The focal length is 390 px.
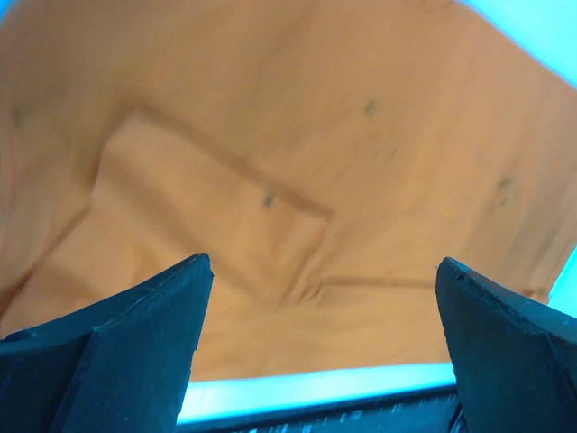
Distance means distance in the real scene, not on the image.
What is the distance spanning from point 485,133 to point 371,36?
149 millimetres

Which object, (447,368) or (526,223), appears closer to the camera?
(526,223)

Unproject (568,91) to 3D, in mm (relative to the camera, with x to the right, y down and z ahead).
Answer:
(271, -121, 353)

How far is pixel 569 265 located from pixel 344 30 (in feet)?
1.529

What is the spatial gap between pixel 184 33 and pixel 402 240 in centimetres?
23.6

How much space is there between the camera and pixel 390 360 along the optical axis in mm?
409

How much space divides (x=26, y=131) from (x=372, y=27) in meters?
0.206

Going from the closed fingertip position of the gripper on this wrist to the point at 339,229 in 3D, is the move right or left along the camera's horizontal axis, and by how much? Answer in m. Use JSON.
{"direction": "right", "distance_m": 0.029}

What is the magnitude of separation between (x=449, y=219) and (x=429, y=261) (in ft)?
0.146

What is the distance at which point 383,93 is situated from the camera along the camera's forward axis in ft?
0.893

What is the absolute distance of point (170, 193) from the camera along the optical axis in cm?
24.1

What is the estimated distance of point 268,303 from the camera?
308mm

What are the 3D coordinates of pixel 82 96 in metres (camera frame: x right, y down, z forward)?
(-0.103, -0.060, 0.203)

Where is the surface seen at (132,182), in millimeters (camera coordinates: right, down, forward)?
(-88, -19, 230)

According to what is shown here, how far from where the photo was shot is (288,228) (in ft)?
0.939

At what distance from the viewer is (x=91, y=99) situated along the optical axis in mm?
205

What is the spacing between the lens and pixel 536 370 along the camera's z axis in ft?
0.243

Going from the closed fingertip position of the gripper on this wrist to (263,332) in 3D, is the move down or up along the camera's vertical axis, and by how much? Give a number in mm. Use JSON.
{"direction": "down", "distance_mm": 75}

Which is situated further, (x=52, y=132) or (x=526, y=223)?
(x=526, y=223)

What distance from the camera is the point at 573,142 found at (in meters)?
0.391

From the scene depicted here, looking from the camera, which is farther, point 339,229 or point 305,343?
point 305,343

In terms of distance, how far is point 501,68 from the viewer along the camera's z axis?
0.308 metres

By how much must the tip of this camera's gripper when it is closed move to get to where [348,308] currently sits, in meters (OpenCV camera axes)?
(0.042, 0.063, 0.199)

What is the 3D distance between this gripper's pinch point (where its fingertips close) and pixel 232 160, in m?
0.122

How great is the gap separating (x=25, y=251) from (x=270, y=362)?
20.1cm

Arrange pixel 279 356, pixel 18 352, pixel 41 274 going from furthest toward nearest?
pixel 279 356
pixel 41 274
pixel 18 352

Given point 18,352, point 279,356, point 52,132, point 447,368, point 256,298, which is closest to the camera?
point 18,352
